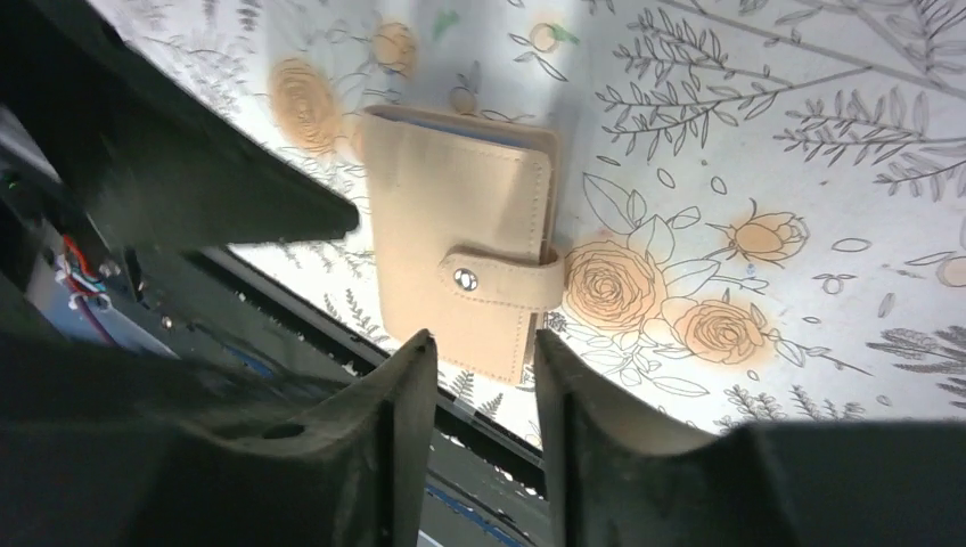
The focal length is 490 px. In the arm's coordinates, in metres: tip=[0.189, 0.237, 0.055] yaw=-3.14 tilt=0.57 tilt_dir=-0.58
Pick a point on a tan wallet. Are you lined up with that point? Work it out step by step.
Tan wallet: pixel (460, 170)
Going straight down, the gripper lands at: (535, 278)
Offset right in the picture ≈ -0.031 m
Offset up in the picture ≈ 0.034 m
Picture right, in the arm's axes = (cos(yaw), sin(yaw)) = (cos(-3.14), sin(-3.14)) = (-1.000, -0.002)
Picture up, in the arm's axes = (-sin(yaw), cos(yaw)) = (0.002, -1.000)
Move = offset right * picture right + offset up * picture up = -0.031 * (-1.000, -0.002) + 0.034 * (0.002, -1.000) = (0.031, -0.034) m
Target = tip + move = (0.189, 0.237) + (0.031, -0.034) = (0.220, 0.203) m
Distance to move = sqrt(0.031^2 + (-0.034)^2) = 0.046 m
Lined up (within 0.02 m)? 0.046 >= 0.02, so no
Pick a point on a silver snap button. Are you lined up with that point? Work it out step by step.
Silver snap button: pixel (464, 278)
Going straight down, the gripper lands at: (535, 278)
Offset right in the picture ≈ -0.027 m
Offset up in the picture ≈ -0.007 m
Picture right, in the arm's axes = (cos(yaw), sin(yaw)) = (cos(-3.14), sin(-3.14)) = (-1.000, -0.002)
Picture up, in the arm's axes = (-sin(yaw), cos(yaw)) = (0.002, -1.000)
Move = offset right * picture right + offset up * picture up = -0.027 * (-1.000, -0.002) + (-0.007) * (0.002, -1.000) = (0.027, 0.007) m
Target = tip + move = (0.189, 0.237) + (0.027, 0.007) = (0.216, 0.244) m
Distance to move = sqrt(0.027^2 + 0.007^2) = 0.028 m
Lined up (within 0.02 m)? 0.028 >= 0.02, so no
